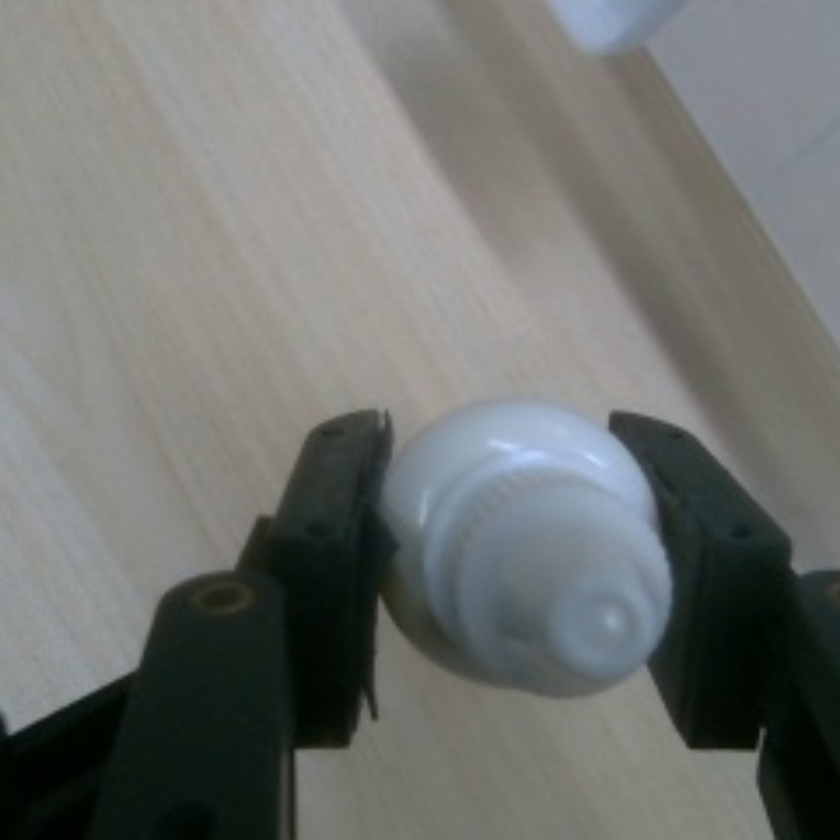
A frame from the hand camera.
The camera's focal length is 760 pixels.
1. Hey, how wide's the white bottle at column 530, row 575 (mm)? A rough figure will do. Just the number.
26
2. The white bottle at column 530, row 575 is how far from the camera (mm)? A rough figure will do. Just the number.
69
